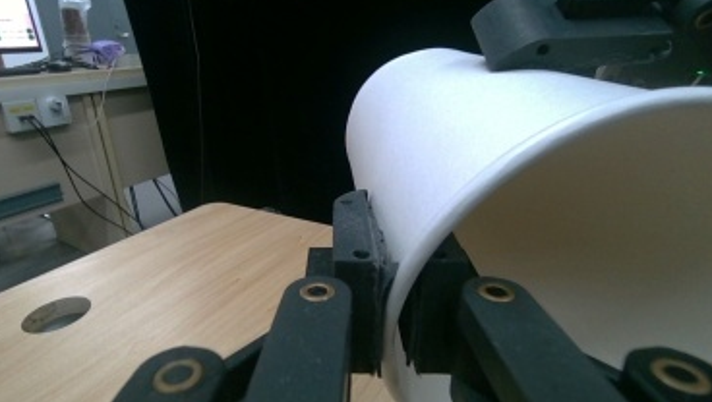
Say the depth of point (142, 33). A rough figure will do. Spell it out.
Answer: forty-seven inches
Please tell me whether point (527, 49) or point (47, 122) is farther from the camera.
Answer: point (47, 122)
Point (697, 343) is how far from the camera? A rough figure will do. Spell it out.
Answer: five inches
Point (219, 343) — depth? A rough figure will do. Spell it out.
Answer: twelve inches
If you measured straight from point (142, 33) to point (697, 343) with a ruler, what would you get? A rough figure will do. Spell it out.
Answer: fifty-five inches
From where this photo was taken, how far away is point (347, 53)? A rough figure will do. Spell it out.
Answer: forty-six inches
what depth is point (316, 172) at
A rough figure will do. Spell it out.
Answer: fifty-five inches
